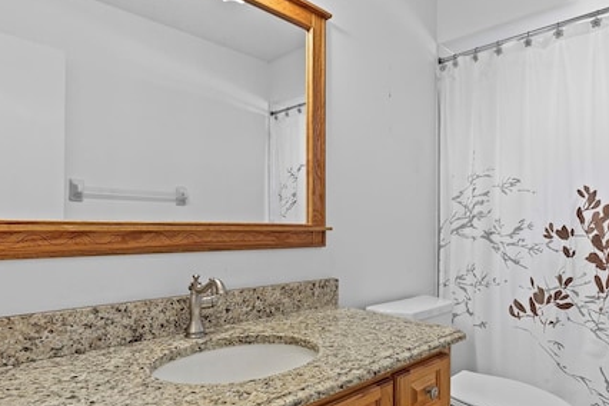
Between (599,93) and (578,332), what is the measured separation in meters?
1.00

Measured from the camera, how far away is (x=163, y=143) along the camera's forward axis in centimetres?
127

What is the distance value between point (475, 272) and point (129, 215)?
161 cm

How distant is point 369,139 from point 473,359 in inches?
47.5

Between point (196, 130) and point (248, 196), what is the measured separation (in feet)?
0.85

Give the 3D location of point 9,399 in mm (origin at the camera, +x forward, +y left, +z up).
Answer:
(765, 513, -345)

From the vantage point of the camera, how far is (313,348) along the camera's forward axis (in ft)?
3.61

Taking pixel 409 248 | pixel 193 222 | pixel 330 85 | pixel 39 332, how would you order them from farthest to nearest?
pixel 409 248
pixel 330 85
pixel 193 222
pixel 39 332

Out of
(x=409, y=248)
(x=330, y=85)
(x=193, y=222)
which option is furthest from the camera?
(x=409, y=248)

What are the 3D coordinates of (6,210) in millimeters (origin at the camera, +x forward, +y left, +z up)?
(1013, 660, -22)

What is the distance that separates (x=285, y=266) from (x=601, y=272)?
4.25 feet

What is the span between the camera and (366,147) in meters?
1.86

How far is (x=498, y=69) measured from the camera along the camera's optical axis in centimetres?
206

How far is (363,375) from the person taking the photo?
87cm

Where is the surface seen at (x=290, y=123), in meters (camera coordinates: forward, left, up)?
(1.58, 0.04, 0.28)

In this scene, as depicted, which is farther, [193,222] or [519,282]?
[519,282]

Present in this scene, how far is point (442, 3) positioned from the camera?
91.0 inches

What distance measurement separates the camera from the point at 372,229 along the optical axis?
1859 mm

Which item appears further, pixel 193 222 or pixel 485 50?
pixel 485 50

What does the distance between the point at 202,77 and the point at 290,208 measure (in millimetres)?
510

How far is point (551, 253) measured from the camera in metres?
1.81

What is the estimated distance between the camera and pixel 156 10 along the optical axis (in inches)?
51.3

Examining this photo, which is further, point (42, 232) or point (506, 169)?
point (506, 169)
